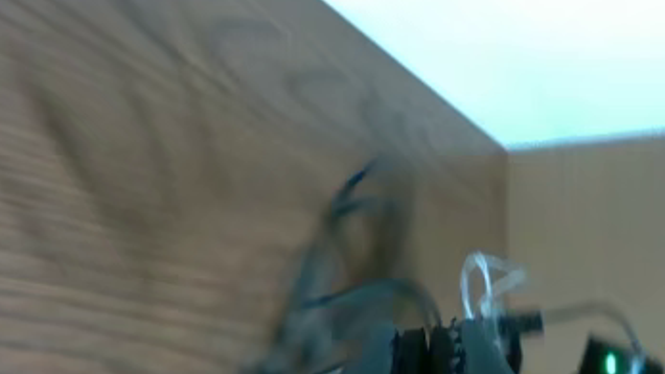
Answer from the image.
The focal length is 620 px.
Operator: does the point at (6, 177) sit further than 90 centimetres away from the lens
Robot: no
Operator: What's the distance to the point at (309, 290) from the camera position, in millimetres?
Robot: 594 millimetres
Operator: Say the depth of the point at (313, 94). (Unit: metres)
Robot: 0.617 metres
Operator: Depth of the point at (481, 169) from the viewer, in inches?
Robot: 41.6 inches
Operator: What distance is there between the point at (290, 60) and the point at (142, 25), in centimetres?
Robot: 17.2 centimetres
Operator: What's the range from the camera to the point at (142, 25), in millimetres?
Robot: 441 millimetres
